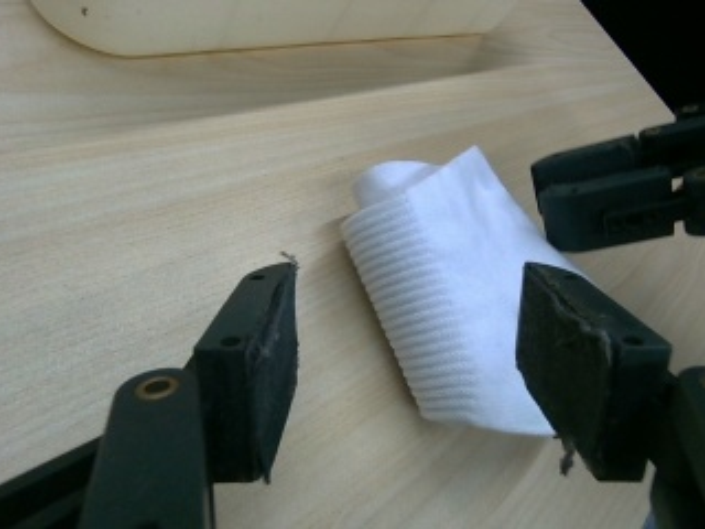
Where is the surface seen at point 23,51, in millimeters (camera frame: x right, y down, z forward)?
(-104, -68, 155)

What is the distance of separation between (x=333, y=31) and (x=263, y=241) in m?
0.114

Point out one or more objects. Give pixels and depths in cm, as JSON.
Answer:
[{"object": "cloth", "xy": [454, 298], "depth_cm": 14.6}]

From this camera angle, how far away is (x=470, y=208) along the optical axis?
161 millimetres

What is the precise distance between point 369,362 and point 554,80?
11.73 inches

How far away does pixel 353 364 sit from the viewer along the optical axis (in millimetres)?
158

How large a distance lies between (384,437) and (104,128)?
13.3cm

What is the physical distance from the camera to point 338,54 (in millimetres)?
235

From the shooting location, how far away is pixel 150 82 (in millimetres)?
173

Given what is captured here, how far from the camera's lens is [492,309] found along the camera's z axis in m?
0.148

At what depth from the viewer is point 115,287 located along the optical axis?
0.135 metres

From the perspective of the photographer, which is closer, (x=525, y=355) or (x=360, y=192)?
(x=525, y=355)

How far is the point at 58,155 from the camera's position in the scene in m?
0.144

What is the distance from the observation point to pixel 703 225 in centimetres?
13.6

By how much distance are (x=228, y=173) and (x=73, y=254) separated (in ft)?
0.189

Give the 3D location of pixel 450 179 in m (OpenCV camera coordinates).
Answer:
(0.033, -0.029, 0.160)

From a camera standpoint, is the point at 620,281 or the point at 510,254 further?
the point at 620,281

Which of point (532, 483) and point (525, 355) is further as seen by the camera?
point (532, 483)
